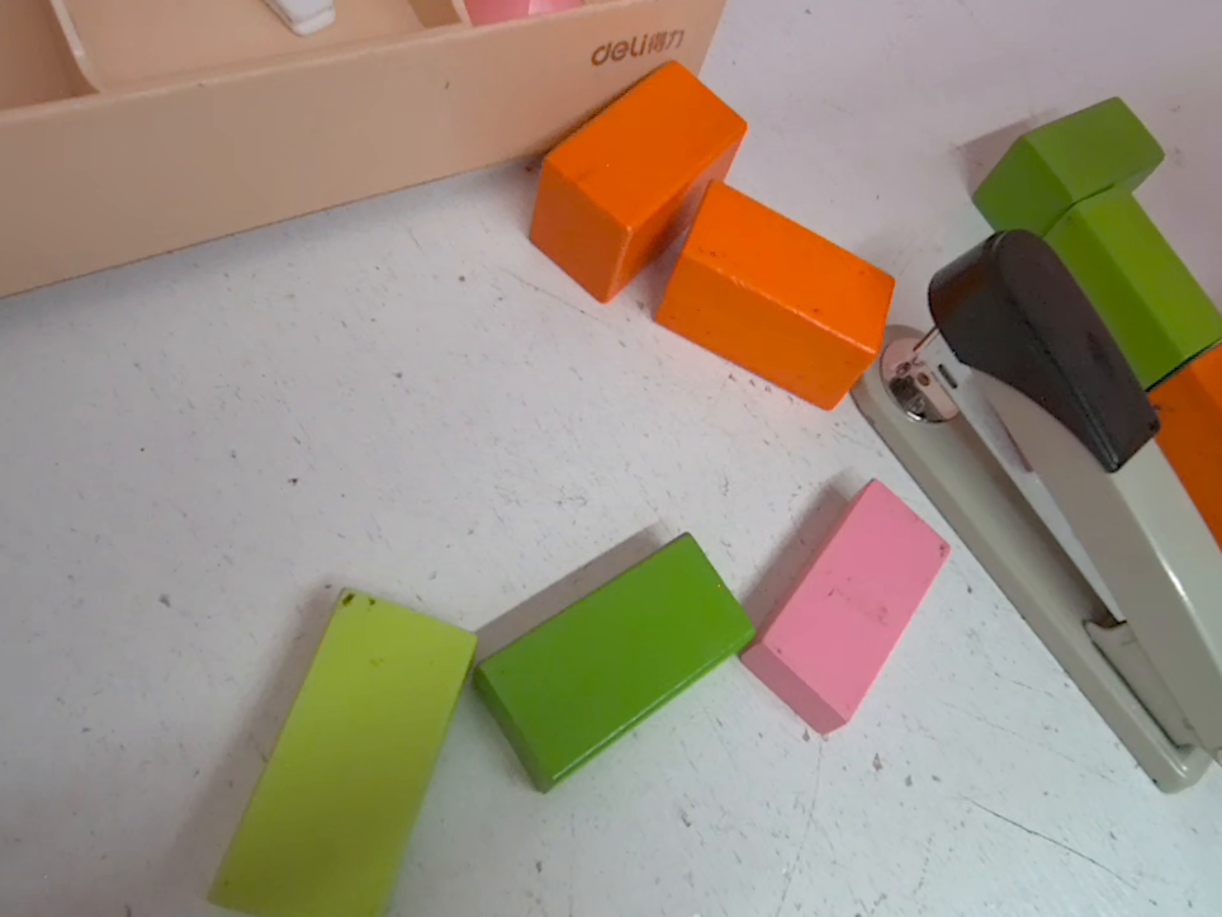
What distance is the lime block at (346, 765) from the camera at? ~16.4 cm
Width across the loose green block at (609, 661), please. ~2.8 cm
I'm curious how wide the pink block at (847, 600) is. ~2.9 cm
